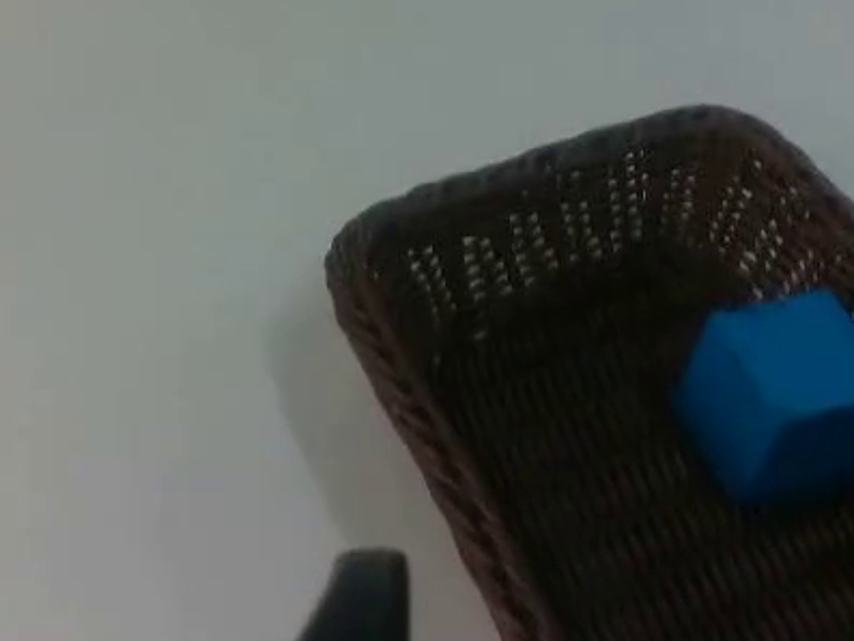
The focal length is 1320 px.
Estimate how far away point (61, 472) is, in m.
0.499
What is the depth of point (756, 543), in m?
0.468
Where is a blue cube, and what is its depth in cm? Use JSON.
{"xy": [784, 396], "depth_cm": 44.2}
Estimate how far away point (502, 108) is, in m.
0.644
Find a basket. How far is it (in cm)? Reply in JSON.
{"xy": [429, 448], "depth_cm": 42.8}
